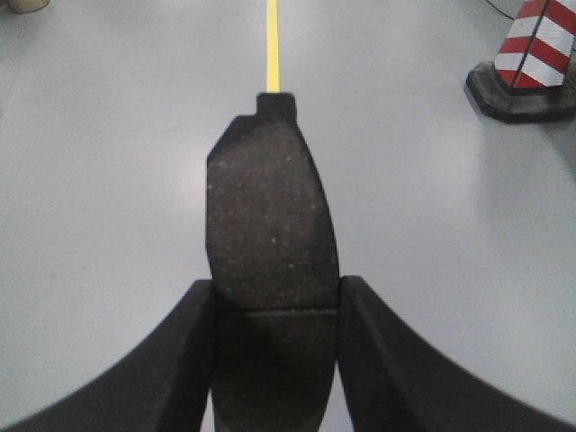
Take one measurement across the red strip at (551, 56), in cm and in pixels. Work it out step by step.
Real size ≈ 14.8 cm
Endpoints: (533, 45), (567, 66)
Size in pixels = √((567 − 533)² + (66 − 45)²) = 40 px
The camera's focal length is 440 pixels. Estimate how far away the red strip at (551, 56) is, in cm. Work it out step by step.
Depth = focal length × real size ÷ size in pixels = 440 × 14.8 ÷ 40 = 162.8 cm
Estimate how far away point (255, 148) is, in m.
0.12
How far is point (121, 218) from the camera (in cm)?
145.0
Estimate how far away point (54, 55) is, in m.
2.23
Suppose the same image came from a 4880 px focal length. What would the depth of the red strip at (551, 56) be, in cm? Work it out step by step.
Depth = focal length × real size ÷ size in pixels = 4880 × 14.8 ÷ 40 = 1805.6 cm
